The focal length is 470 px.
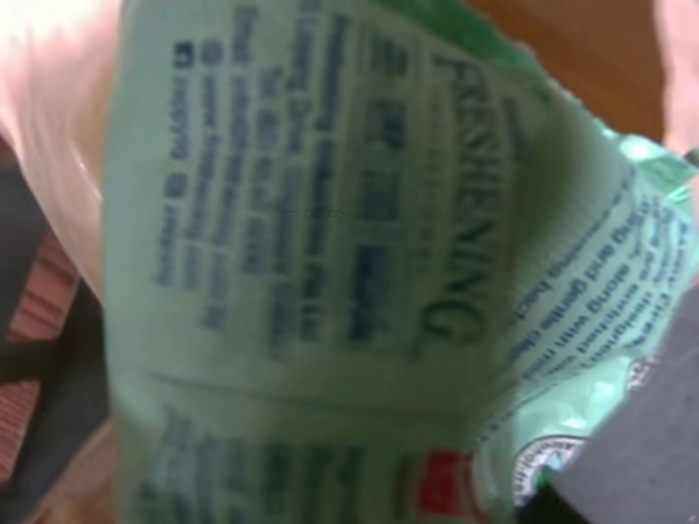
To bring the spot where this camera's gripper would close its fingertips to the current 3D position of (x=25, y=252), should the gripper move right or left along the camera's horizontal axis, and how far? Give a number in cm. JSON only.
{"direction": "left", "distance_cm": 6.3}

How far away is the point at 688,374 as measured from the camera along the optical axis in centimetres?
10.1

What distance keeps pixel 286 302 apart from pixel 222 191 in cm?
1.5

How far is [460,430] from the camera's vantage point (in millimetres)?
60

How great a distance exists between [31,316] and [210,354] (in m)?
0.066

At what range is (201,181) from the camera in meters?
0.056

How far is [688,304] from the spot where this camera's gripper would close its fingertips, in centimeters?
7.8

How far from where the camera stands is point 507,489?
0.210ft

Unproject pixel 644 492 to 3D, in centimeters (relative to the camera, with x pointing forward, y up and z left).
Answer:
(10.1, -5.0, -6.4)

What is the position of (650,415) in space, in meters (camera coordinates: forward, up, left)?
(0.102, -0.034, -0.066)

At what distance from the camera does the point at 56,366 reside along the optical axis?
104mm

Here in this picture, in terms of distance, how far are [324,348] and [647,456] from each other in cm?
8.8

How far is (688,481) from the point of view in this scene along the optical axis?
100mm

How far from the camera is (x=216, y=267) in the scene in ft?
0.184

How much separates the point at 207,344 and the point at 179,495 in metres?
0.018

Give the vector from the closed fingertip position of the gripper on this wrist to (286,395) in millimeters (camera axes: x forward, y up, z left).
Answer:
(-40, 18, 7)

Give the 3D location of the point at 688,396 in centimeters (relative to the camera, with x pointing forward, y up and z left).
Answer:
(10.1, -2.9, -7.3)

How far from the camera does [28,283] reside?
0.096 meters

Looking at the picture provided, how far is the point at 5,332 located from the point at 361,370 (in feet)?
0.269

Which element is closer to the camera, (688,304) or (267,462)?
(267,462)

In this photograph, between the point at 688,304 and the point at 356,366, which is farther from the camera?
the point at 688,304

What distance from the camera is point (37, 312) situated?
0.325 feet

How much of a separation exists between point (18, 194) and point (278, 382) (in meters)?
0.066

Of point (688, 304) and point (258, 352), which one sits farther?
point (688, 304)
